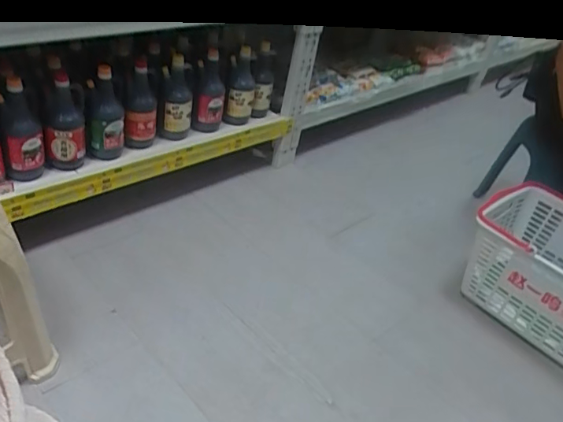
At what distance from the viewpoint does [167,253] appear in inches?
48.09

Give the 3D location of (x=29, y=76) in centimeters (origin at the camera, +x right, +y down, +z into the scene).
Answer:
(-55.3, -29.5, 106.3)

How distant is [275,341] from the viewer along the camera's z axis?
3.371 ft

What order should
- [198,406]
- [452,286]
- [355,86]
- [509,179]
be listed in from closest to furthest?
[198,406]
[452,286]
[509,179]
[355,86]

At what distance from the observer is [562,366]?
3.652 feet

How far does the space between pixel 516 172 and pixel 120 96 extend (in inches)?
48.75

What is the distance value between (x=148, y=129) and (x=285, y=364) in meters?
0.637

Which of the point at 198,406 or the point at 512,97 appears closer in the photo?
the point at 198,406

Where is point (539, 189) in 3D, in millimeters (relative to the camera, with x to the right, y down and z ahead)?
(650, -55, 1306)

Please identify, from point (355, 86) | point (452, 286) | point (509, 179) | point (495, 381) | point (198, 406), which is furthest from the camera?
point (355, 86)

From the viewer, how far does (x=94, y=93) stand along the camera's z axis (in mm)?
1092

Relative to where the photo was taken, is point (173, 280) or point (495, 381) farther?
point (173, 280)

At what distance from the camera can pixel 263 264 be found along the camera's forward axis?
128.5 cm

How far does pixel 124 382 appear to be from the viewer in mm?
899

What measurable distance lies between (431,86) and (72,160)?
5.509ft

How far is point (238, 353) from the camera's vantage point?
1.001m

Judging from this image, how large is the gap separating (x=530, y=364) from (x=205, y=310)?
70.2 cm

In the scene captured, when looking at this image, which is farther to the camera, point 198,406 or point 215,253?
point 215,253

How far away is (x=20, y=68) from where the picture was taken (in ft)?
3.563

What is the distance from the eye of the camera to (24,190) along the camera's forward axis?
3.373 ft

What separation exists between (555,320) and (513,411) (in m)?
0.219

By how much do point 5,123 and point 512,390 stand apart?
116.1cm

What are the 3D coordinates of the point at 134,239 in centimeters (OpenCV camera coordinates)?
(-37.2, 7.3, 123.8)
